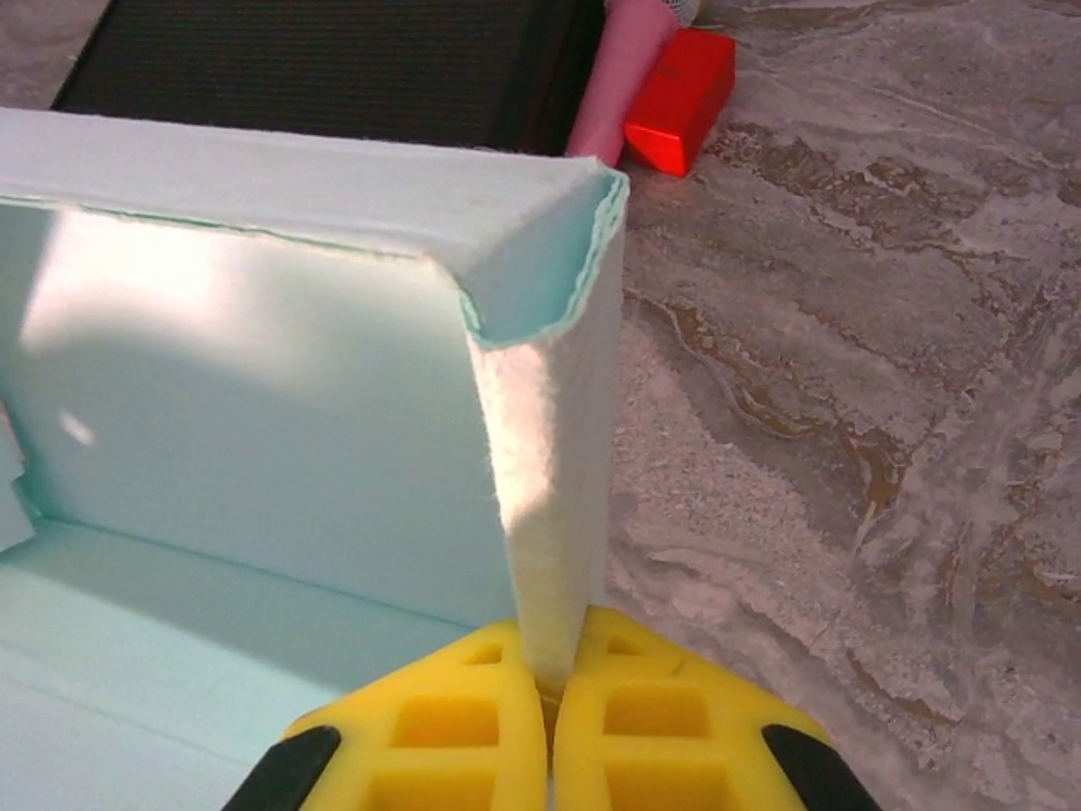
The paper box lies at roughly 12.3 cm from the camera.
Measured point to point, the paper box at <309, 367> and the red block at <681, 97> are 25.1 cm apart.
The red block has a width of 3.7 cm.
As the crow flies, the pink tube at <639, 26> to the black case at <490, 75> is 8.1 cm.
